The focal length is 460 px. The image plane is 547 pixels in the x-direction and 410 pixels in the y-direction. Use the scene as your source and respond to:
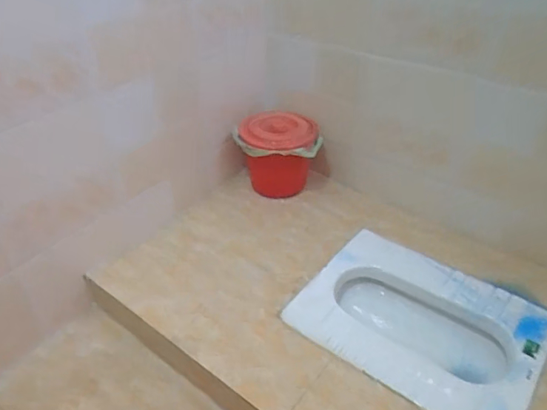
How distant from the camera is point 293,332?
3.273ft

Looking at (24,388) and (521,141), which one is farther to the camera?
(521,141)

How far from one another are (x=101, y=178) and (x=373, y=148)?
29.05 inches

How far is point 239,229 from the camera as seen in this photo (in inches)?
48.54

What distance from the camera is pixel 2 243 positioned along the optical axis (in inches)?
36.51

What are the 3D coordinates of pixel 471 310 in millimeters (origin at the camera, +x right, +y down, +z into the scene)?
(447, 238, 1056)

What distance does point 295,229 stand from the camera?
1221 mm

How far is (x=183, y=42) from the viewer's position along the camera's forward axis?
1293 mm

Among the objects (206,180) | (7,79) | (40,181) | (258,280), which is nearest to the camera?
(7,79)

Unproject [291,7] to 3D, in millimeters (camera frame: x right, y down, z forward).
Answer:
(46, -520, 1219)

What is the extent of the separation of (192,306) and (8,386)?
1.390 ft

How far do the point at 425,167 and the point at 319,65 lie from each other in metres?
0.41

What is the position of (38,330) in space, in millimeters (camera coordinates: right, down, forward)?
(-529, 282, 1031)

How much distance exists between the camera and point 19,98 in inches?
33.25

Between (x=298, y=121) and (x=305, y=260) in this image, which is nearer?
(x=305, y=260)

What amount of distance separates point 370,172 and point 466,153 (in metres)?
0.27

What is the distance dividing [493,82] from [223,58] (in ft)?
2.38

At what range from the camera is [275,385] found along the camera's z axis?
35.33 inches

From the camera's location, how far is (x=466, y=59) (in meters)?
1.07

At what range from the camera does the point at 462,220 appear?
3.967 feet

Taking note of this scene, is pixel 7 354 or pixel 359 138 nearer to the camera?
pixel 7 354

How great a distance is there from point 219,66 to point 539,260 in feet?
3.28

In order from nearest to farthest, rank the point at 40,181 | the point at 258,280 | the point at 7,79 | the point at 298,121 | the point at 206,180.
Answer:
the point at 7,79 < the point at 40,181 < the point at 258,280 < the point at 298,121 < the point at 206,180
